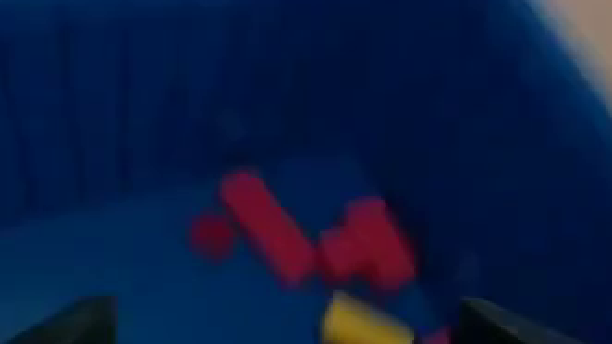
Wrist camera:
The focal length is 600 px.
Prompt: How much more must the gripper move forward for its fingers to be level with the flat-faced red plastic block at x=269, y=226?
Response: Approximately 319 mm.

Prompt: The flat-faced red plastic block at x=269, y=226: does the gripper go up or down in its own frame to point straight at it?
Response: Down.

